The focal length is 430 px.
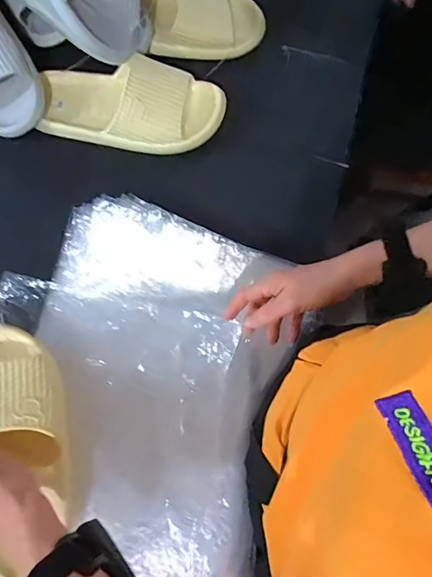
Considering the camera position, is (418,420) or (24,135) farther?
(24,135)

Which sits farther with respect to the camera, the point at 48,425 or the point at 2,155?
the point at 2,155

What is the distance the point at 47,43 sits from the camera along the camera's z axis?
0.59 m

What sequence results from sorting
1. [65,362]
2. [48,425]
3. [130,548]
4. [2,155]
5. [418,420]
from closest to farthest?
[418,420] → [48,425] → [130,548] → [65,362] → [2,155]

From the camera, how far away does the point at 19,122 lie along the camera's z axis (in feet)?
1.85

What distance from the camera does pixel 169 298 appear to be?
515mm

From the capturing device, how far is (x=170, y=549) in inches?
16.98

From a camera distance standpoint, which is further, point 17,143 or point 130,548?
point 17,143

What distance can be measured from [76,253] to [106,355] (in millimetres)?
127

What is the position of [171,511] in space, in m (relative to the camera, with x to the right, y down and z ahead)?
(-0.048, 0.238, 0.444)

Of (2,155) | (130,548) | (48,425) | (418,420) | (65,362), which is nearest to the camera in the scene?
(418,420)

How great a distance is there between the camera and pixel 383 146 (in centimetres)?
100.7

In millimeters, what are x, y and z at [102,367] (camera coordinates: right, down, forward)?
(-132, 92, 486)

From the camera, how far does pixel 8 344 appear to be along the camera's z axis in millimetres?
437

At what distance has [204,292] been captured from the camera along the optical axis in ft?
1.72

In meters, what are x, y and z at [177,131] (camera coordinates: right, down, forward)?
(-0.052, -0.206, 0.575)

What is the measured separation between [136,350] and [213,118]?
12.98 inches

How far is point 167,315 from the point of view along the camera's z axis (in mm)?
505

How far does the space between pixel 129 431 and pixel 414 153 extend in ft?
2.94

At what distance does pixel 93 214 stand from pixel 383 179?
0.79 meters

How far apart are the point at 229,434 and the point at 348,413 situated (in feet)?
0.82

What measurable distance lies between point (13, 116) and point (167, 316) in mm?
336

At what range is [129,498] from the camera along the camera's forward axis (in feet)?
1.46
